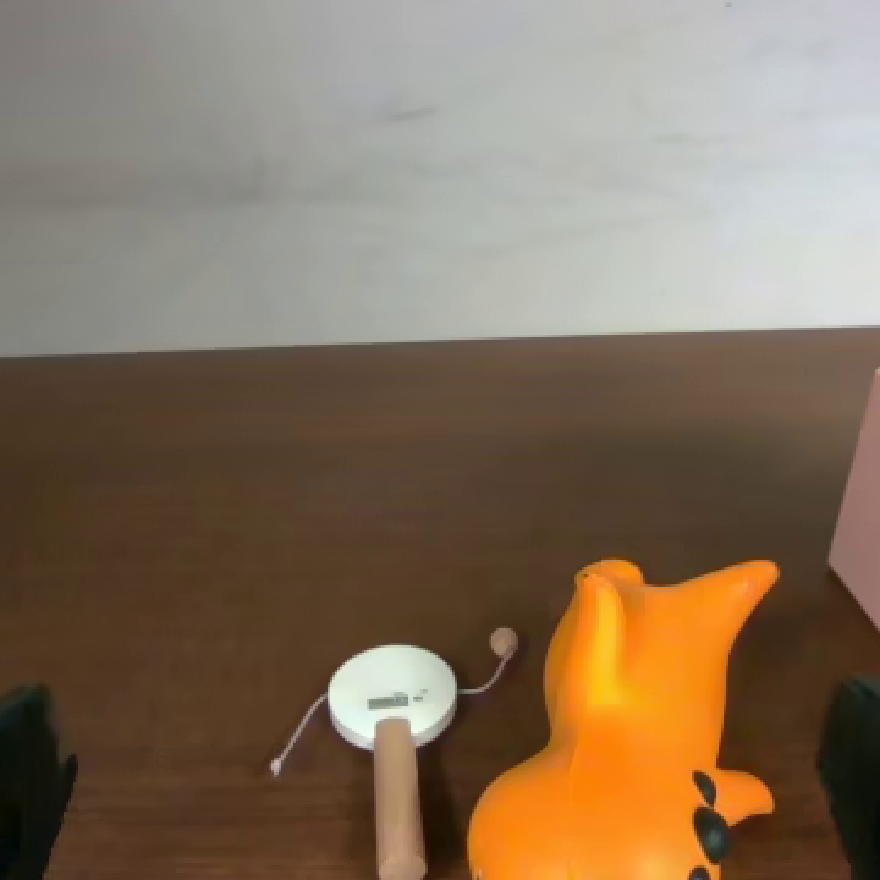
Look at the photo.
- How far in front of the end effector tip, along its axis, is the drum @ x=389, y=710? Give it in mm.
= 154
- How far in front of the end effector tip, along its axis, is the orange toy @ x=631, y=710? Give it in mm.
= 103
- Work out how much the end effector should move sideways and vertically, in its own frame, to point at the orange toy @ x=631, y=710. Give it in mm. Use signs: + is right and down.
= +53, +100
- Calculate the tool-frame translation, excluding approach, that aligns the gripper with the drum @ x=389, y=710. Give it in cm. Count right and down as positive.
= -2.3, +15.0
